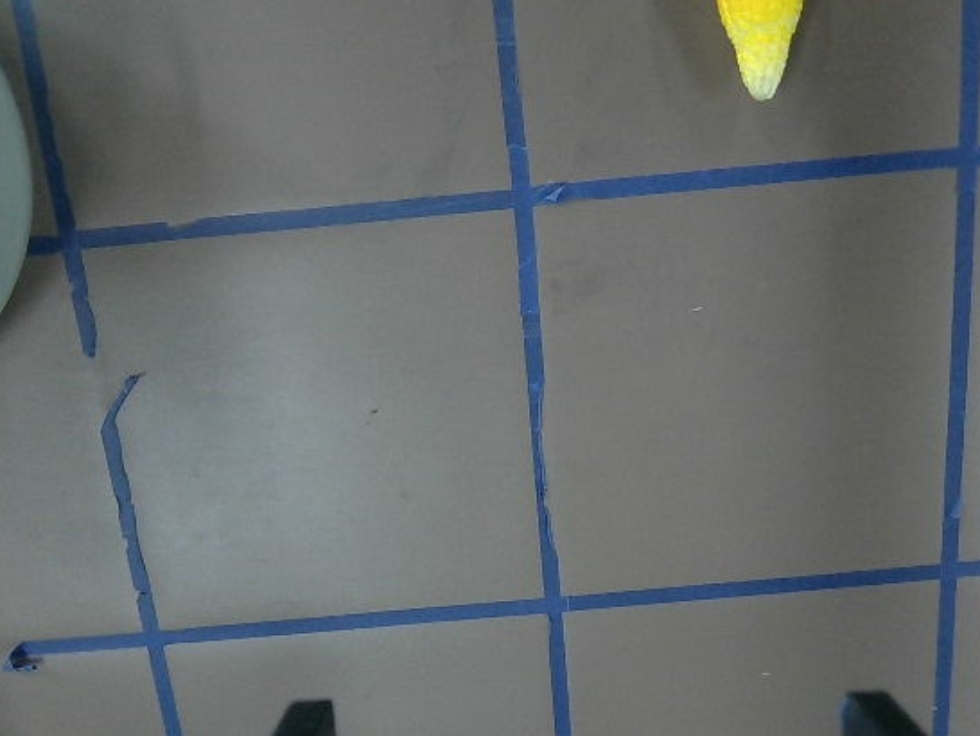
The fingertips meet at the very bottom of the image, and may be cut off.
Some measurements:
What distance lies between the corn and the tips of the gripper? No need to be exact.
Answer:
That's about 14 inches.
